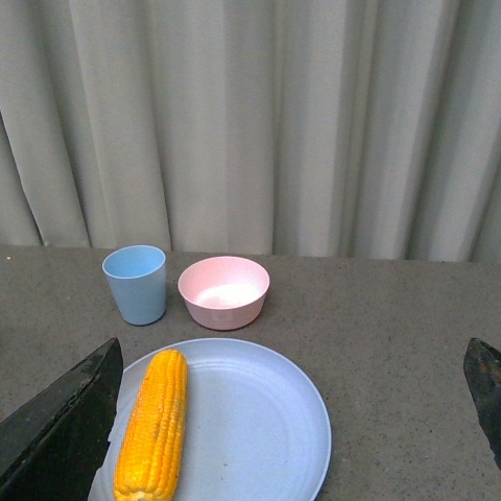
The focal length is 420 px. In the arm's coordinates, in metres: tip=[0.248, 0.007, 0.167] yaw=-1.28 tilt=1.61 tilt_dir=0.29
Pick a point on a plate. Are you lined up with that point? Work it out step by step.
Plate: at (251, 428)
Spot straight below the gripper: below the image
Offset right in the image ≈ -0.015 m
Offset up in the image ≈ 0.194 m
Image right, in the arm's axes = (cos(yaw), sin(yaw)) = (cos(-1.28), sin(-1.28)) = (0.287, -0.958)
Image up, in the arm's axes = (-sin(yaw), cos(yaw)) = (0.958, 0.287)
Move = offset right × image right + offset up × image up = -0.015 × (0.287, -0.958) + 0.194 × (0.958, 0.287) = (0.182, 0.070) m
Target = tip + move = (0.248, 0.007) + (0.182, 0.070) = (0.430, 0.077) m
Distance to move = √(0.182² + 0.070²) = 0.195 m
Lined up (within 0.02 m)? 0.195 ≥ 0.02, so no
